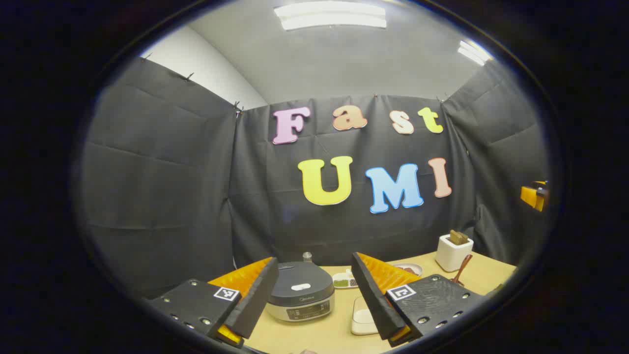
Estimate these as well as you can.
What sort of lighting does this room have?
Bright overhead ceiling lights
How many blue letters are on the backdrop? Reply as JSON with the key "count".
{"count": 1}
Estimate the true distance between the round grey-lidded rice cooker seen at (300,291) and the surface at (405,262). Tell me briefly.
Straight line: 27.7 in.
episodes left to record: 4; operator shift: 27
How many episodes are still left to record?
There are 4 episodes left to record.
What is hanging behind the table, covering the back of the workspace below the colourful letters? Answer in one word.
Curtain
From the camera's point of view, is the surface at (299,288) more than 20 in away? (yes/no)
no
